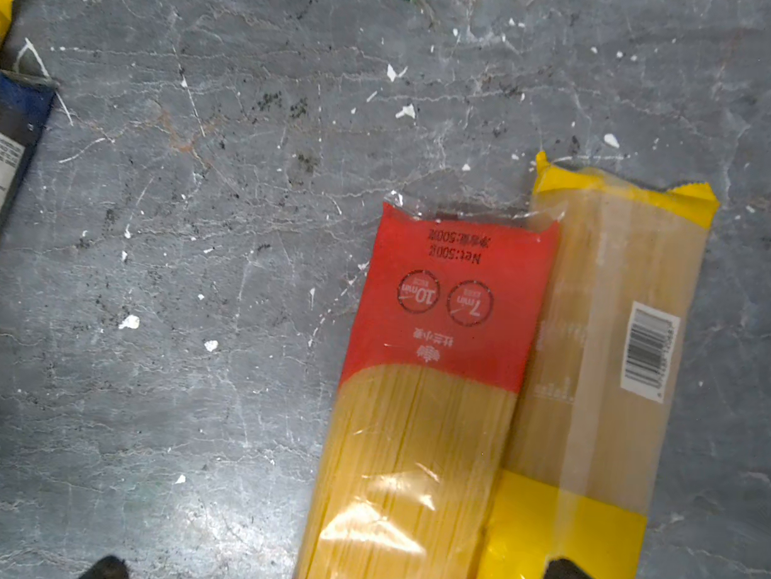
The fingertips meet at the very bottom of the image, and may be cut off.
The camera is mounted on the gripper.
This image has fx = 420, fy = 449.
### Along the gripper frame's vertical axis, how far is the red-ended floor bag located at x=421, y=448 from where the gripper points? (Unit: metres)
down by 0.042

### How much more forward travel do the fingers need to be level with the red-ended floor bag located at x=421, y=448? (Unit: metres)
0.089

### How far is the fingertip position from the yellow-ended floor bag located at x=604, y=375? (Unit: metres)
0.147

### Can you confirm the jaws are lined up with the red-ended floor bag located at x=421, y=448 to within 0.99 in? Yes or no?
No

